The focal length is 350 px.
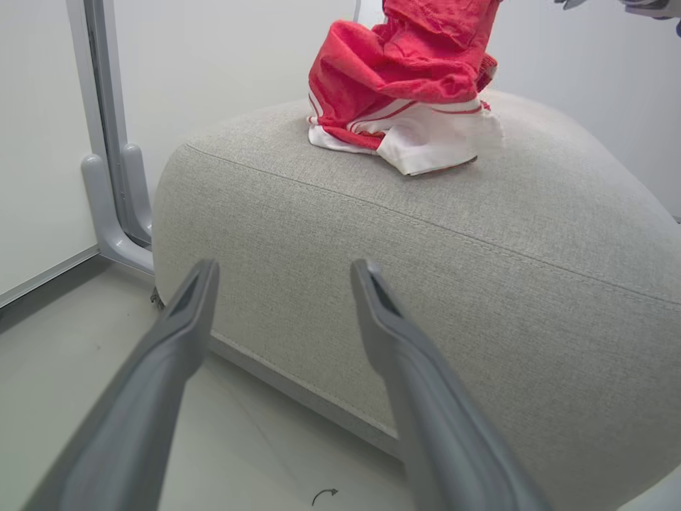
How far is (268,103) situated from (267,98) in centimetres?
2.0

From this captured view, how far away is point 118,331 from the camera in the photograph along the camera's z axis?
530 millimetres

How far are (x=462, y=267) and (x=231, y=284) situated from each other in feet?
0.74

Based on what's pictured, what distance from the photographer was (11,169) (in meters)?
0.40

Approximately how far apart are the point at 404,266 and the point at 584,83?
1.12 m

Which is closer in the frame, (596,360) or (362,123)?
(596,360)

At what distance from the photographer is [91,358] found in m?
0.48

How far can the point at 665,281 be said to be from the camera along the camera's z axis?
261 millimetres

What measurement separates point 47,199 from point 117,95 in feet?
0.66

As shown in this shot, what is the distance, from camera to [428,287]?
0.922ft

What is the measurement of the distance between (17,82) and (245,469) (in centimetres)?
56.5

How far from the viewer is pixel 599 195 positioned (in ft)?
1.07

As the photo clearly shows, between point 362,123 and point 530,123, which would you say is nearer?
point 362,123

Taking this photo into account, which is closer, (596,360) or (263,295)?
(596,360)

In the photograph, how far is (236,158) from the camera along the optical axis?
337mm

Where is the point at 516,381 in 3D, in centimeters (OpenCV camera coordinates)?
(13.1, 9.5, 27.9)

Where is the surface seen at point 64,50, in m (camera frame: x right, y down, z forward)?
(-0.377, -0.283, 0.414)

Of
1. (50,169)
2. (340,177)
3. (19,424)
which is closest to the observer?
(340,177)

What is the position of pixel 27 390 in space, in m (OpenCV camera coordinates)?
(-0.428, 0.188, 0.420)

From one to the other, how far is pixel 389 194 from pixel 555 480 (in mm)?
273

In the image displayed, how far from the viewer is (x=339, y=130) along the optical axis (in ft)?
1.07

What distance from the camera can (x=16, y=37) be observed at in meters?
0.36

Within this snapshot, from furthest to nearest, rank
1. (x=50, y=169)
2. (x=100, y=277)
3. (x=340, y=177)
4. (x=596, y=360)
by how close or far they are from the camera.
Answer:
(x=100, y=277), (x=50, y=169), (x=340, y=177), (x=596, y=360)
